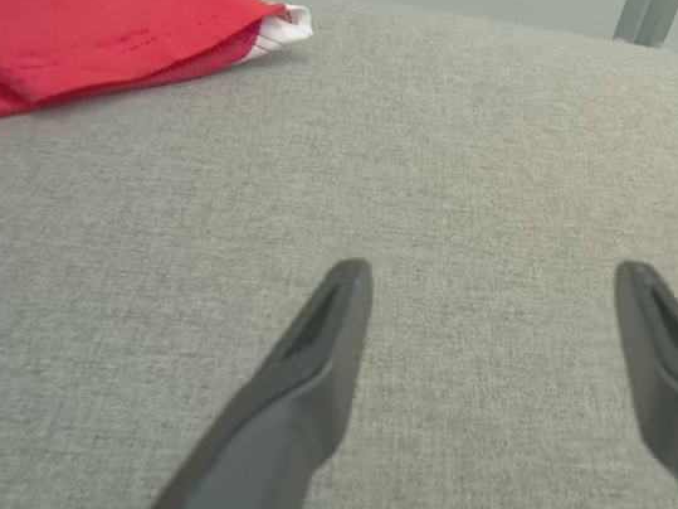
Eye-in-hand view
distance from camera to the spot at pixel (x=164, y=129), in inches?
9.3in.
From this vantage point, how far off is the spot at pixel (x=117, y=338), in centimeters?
17.3cm.
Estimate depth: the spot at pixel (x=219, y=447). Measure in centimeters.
7.7cm.
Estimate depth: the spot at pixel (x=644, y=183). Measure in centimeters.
22.9cm.
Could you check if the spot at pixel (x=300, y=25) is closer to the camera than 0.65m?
Yes.
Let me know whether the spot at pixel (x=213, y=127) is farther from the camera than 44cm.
No.
